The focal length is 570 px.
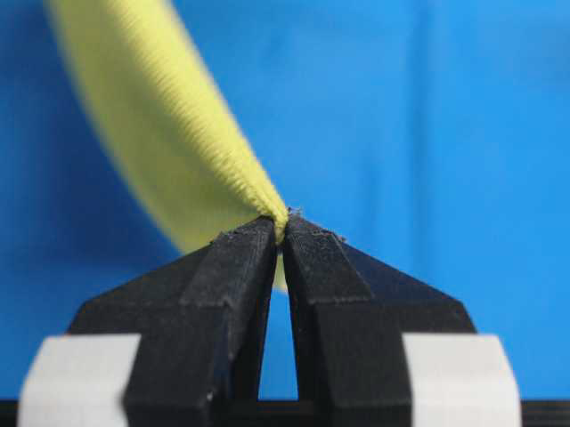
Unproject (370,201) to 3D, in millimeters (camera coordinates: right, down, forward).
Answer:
(52, -4, 307)

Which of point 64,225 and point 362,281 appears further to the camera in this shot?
point 64,225

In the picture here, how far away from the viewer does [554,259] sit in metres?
0.30

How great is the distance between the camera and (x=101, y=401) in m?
0.06

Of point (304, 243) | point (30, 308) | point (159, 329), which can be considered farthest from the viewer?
point (30, 308)

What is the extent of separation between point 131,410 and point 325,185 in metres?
0.25

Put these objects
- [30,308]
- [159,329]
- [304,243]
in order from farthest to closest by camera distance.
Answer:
1. [30,308]
2. [304,243]
3. [159,329]

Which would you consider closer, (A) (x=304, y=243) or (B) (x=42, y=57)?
(A) (x=304, y=243)

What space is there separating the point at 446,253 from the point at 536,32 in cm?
17.2

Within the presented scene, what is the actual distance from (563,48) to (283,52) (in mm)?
182

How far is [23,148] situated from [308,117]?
0.515ft

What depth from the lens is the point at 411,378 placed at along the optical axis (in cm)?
6.3

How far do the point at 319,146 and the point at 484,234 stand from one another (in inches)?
3.99

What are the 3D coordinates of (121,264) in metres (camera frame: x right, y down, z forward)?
(-0.076, 0.027, 0.283)

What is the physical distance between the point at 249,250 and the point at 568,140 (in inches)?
11.40

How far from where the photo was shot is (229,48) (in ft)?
1.10

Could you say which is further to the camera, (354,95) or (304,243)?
(354,95)

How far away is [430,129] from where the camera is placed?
1.072ft

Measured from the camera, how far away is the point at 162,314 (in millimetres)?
75

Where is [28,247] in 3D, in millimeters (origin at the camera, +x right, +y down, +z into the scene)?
(-123, 19, 283)

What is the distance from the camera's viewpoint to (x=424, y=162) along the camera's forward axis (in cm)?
31.8

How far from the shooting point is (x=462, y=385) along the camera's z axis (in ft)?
0.20

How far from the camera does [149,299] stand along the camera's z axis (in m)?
0.08
